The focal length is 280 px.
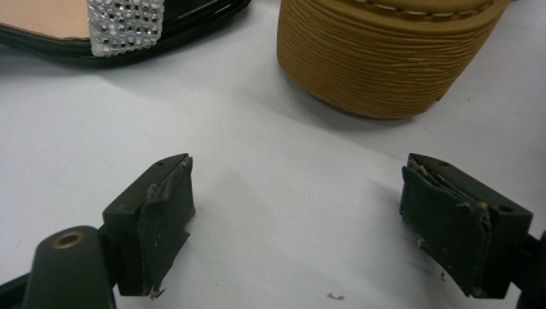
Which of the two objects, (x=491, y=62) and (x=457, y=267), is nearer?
(x=457, y=267)

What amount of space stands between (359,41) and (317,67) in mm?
20

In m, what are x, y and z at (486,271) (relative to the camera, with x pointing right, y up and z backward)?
(0.046, -0.025, -0.060)

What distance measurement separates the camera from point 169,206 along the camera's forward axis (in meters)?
0.072

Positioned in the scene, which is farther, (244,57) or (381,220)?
(244,57)

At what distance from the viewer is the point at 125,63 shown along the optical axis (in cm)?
14.9

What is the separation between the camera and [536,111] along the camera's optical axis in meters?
0.128

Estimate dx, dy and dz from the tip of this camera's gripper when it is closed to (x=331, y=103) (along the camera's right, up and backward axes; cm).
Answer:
(1.6, 2.8, -0.6)

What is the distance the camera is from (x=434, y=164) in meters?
0.079

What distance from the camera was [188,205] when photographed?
0.088 m

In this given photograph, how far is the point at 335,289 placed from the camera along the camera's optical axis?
0.088 m

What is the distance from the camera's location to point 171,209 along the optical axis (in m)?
0.074

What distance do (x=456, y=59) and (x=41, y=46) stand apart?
18.7 cm

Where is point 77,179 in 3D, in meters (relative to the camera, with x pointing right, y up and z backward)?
(-0.077, -0.010, -0.110)

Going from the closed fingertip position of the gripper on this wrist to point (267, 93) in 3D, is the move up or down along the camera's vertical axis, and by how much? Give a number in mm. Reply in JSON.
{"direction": "up", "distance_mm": 36}

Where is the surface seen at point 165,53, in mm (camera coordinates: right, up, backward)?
(-59, 56, -154)

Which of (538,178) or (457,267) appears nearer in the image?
(457,267)

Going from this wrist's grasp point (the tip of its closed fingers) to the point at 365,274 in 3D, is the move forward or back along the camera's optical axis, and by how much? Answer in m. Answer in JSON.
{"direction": "back", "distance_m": 0.023}

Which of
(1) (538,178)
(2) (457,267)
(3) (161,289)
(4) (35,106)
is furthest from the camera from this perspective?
(4) (35,106)

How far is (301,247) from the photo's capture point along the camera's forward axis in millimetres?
95

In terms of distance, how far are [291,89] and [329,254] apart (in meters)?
0.079

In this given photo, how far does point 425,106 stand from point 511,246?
0.227 feet

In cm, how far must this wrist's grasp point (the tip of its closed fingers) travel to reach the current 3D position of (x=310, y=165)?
0.7

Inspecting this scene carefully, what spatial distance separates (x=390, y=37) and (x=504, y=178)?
7.3 cm

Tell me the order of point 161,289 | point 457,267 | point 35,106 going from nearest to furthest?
point 457,267
point 161,289
point 35,106

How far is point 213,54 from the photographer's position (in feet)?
0.500

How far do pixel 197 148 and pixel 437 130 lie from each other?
0.342ft
